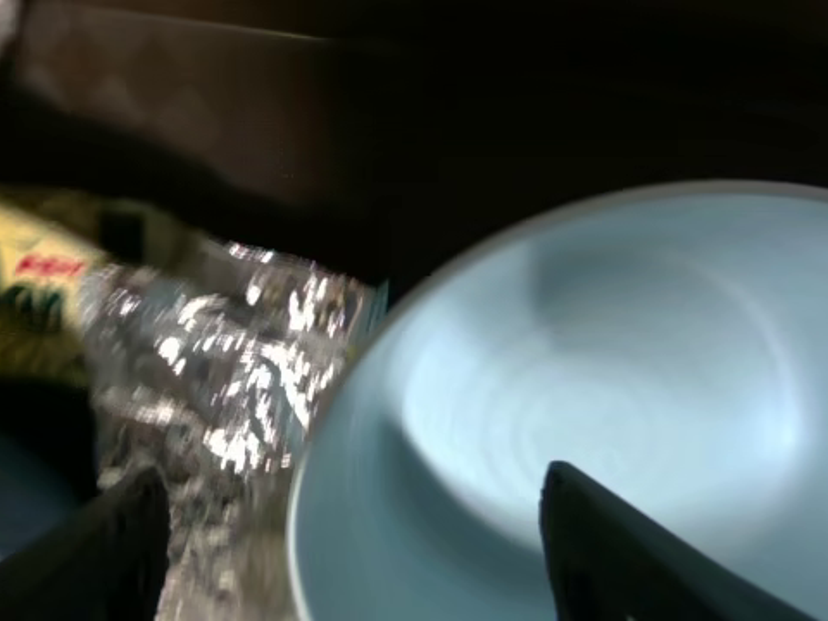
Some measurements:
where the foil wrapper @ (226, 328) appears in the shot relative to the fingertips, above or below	above
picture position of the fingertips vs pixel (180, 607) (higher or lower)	higher
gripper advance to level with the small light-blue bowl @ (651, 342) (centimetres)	4
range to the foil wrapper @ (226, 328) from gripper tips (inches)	2
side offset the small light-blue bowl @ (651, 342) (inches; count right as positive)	3
